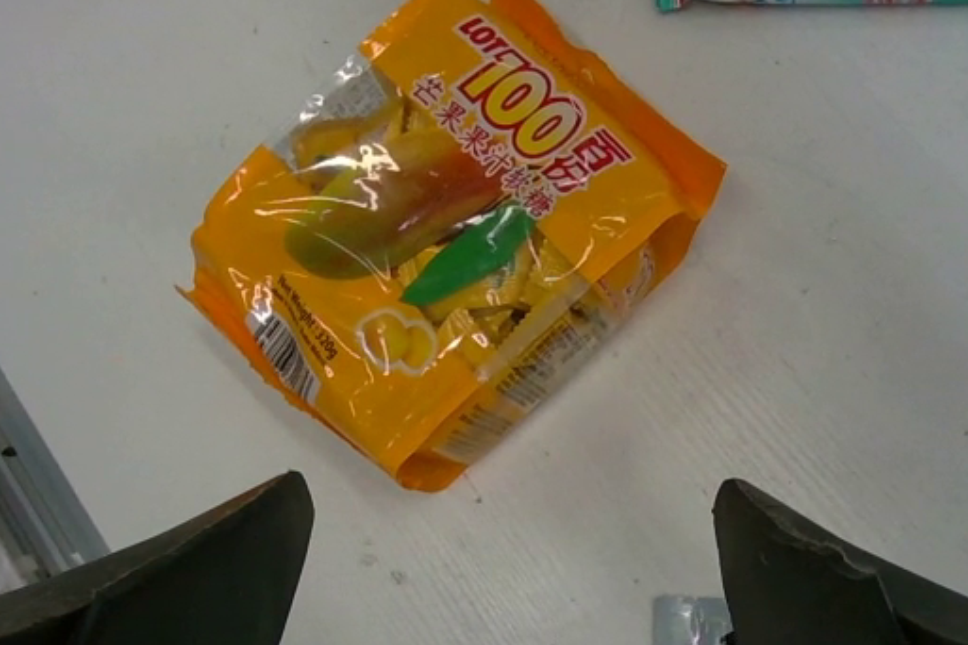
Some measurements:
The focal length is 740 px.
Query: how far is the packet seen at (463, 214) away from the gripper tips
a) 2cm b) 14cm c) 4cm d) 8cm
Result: b
